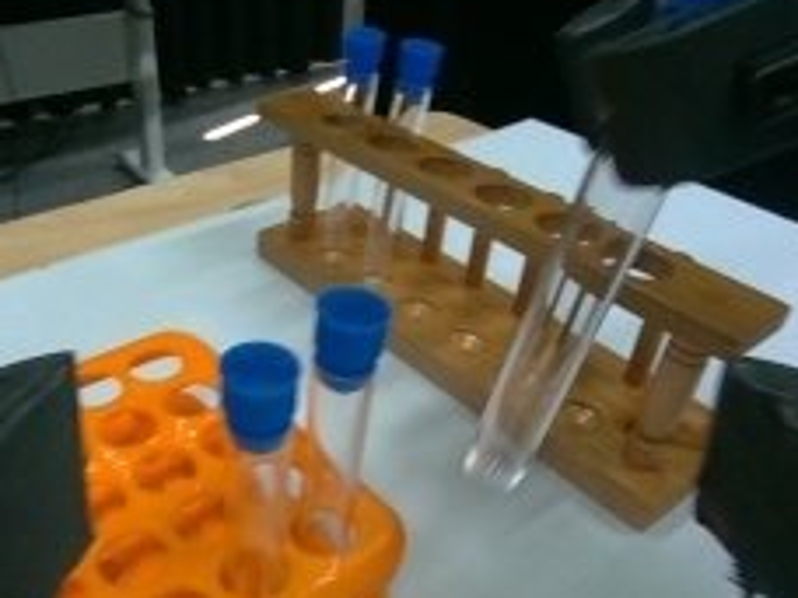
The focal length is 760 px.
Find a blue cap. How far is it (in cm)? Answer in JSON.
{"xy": [355, 312], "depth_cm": 16.1}
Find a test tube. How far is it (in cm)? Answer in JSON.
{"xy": [257, 361], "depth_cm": 15.0}
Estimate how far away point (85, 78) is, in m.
1.71
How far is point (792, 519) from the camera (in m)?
0.07
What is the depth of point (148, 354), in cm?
26.5
